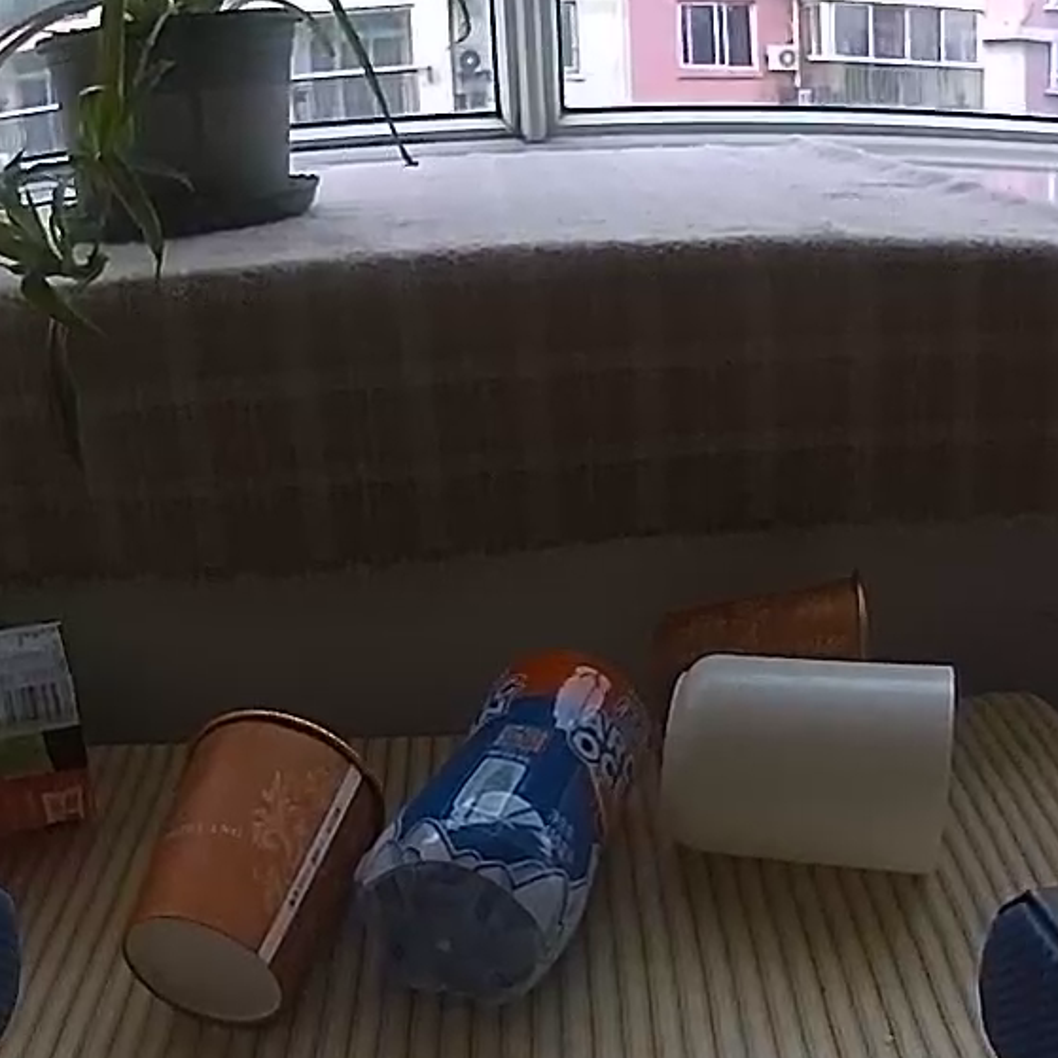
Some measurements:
Hit the white cup seen at 790,758 from its right side, as seen in the image: would it move toward the picture's middle?

Yes.

A robot computes the horizontal offset from the orange cup seen at 275,809 to the white cup seen at 790,758 in image pixels, with x increasing rightward. Is that offset positive or negative?

Positive.

Would the orange cup seen at 275,809 mostly fit inside a crop of the image's left half?

Yes.

